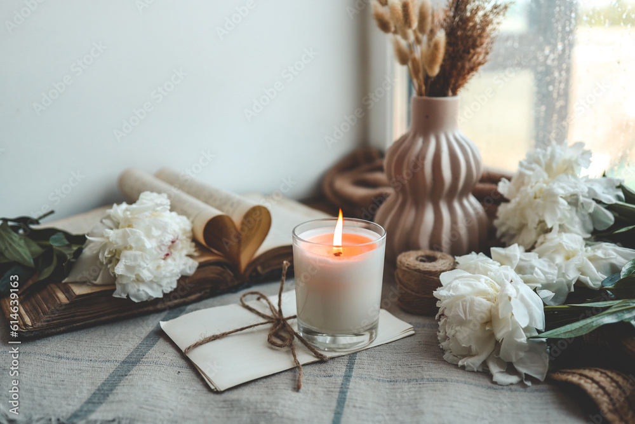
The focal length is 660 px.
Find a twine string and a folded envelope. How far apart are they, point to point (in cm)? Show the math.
Twine string: at (277, 329), depth: about 57.1 cm
Folded envelope: at (253, 342), depth: about 56.3 cm
Offset in the image plane: about 2.2 cm
Depth offset = 57.1 - 56.3 = 0.8 cm
Distance = sqrt(offset in the image plane^2 + depth offset^2) = sqrt(2.2^2 + 0.8^2) = 2.3 cm
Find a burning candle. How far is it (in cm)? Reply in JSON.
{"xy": [338, 281], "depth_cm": 52.7}
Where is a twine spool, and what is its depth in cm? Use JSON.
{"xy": [420, 280], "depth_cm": 59.7}
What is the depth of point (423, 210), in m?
0.677
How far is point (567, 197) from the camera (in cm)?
60.8
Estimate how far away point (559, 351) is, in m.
0.510
